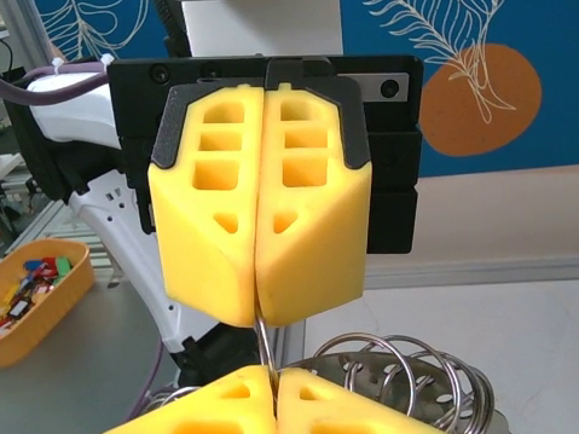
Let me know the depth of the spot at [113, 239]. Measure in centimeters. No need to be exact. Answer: It's about 47 cm away.
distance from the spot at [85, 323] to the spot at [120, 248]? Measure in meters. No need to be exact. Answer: Close to 0.34 m.
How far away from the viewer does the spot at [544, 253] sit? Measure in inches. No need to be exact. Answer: Depth: 32 in.
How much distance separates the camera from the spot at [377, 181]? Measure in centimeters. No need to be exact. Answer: The depth is 16 cm.
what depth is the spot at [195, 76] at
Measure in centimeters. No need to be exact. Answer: That's 15 cm.
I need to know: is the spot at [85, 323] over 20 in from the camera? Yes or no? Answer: Yes
